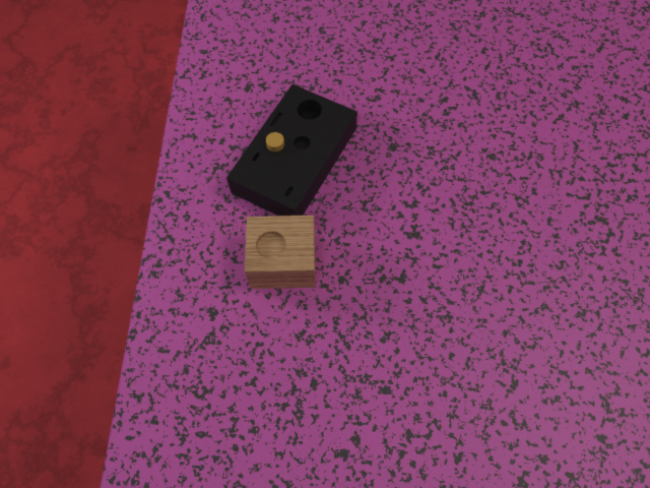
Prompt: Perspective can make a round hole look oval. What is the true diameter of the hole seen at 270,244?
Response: 2.9cm

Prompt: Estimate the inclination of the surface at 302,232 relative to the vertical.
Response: 90°

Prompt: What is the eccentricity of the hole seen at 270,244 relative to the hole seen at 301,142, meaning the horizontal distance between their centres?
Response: 13.0cm

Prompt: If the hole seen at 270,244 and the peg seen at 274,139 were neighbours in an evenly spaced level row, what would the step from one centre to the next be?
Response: 12.6cm

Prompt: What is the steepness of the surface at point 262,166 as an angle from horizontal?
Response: 0°

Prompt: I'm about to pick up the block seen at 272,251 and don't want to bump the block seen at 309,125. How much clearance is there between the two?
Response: 1.3cm

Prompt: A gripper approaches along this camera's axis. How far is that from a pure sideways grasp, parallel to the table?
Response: 65°

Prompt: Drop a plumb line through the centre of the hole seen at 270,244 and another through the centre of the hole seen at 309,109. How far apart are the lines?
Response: 17.5cm

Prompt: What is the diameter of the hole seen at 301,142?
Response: 1.8cm

